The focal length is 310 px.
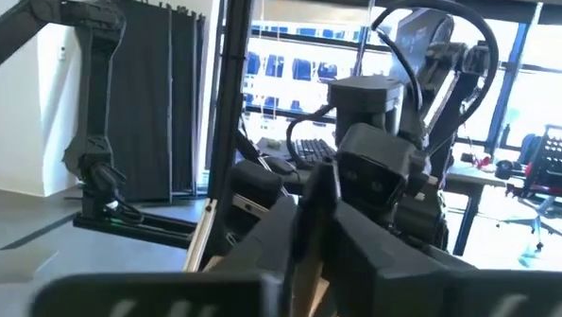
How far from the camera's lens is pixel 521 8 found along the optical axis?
3.172 metres

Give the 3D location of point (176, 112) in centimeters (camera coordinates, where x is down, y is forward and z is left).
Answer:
(-43.5, 286.9, 98.2)

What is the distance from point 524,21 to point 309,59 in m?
2.350

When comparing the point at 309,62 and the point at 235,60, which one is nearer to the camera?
the point at 235,60

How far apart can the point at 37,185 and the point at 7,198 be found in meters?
0.214

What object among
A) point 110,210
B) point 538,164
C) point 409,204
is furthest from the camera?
point 538,164

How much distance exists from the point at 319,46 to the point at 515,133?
7.665ft

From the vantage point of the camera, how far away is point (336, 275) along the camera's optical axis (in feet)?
0.284

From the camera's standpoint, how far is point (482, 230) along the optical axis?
319.5 centimetres

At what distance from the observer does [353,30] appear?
2899 mm

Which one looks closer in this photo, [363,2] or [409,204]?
[409,204]

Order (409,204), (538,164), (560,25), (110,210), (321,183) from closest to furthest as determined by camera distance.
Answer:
(321,183) < (409,204) < (110,210) < (538,164) < (560,25)

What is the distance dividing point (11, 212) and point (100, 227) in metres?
2.350

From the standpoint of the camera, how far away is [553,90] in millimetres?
3141

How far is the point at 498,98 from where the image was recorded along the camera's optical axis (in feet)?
10.847

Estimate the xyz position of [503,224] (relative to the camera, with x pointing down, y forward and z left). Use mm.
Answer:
(741, 3397, -2503)

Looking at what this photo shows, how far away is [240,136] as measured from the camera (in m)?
0.515

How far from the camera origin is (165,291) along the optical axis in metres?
0.035

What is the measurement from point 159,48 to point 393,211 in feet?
9.567

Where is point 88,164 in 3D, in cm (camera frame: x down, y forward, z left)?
(1.0, 55.4, 35.1)

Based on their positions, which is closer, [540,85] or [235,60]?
[235,60]

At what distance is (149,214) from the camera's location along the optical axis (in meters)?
0.628

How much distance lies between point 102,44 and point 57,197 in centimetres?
264.2
